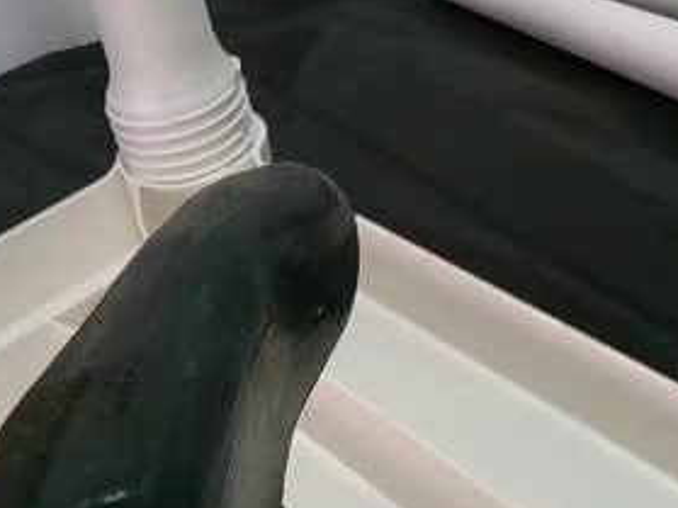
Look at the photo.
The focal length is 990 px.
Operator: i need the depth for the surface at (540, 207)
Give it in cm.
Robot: 39.7 centimetres.
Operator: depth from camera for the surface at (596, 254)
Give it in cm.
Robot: 36.6 centimetres.
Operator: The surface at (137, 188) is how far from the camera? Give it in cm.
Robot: 36.5 centimetres.
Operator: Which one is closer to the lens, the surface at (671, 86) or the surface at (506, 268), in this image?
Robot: The surface at (506, 268).
